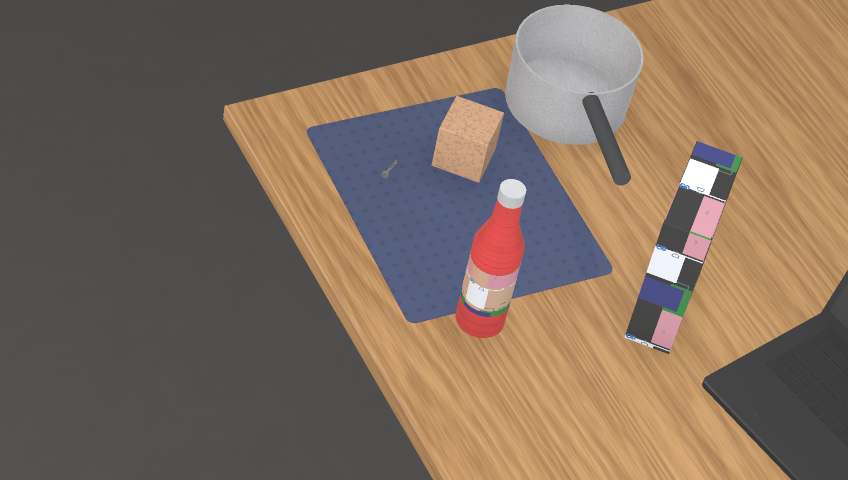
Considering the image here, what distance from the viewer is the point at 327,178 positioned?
262.0 centimetres

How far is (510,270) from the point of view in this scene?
2395mm

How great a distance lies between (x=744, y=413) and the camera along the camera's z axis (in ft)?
8.025

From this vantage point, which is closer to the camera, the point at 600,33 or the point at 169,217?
the point at 600,33

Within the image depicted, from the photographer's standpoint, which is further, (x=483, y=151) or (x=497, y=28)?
(x=497, y=28)

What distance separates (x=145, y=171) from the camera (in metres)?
3.788

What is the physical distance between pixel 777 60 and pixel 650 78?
196 mm

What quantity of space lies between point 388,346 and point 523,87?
0.438 meters

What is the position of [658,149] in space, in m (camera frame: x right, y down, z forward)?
(0.310, -0.120, 2.740)

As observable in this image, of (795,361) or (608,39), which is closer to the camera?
(795,361)

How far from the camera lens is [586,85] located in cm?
279.5

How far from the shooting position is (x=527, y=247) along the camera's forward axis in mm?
2588

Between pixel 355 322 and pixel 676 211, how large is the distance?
1.328 ft

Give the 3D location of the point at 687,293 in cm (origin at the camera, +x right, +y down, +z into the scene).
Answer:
(30.8, 6.3, 242.3)

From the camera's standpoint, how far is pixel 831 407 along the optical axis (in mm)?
2470

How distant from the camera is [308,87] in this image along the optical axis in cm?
272.4

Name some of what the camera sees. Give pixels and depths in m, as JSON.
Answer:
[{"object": "box", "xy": [467, 139], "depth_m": 2.604}, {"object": "pot", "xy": [577, 66], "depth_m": 2.817}]

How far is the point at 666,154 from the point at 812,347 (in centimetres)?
35.5
